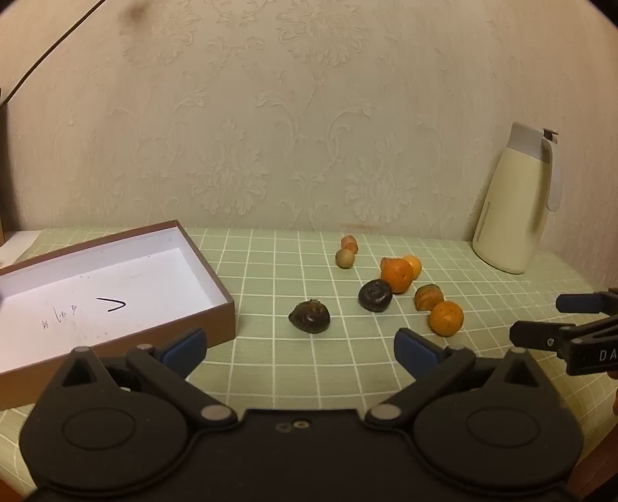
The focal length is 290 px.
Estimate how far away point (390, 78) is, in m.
0.387
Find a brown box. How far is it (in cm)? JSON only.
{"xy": [63, 299], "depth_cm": 27.2}
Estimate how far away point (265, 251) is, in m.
0.421
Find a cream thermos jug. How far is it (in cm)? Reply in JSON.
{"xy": [526, 182], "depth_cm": 35.7}
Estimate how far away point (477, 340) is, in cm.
28.7
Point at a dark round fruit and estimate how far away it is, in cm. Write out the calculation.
Position in the image: (376, 293)
Edges: (368, 310), (383, 279)
Size in pixels = √((383 − 368)² + (310 − 279)²) = 34 px
Physical size ≈ 3.9 cm
Distance = focal length × physical size ÷ size in pixels = 290 × 3.9 ÷ 34 = 33.3 cm
